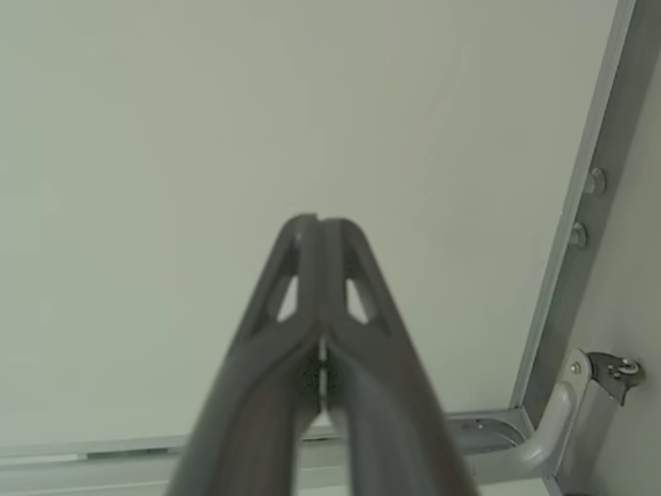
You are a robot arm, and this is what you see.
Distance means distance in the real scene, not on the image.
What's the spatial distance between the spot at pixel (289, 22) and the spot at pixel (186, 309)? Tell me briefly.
It's about 39.5cm.

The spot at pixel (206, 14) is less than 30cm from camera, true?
No

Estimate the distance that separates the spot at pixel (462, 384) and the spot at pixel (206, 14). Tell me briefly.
It comes to 65.5cm.

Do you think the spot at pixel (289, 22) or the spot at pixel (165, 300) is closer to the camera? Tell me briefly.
the spot at pixel (289, 22)

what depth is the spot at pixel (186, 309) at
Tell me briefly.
Roughly 86.1cm from the viewpoint.

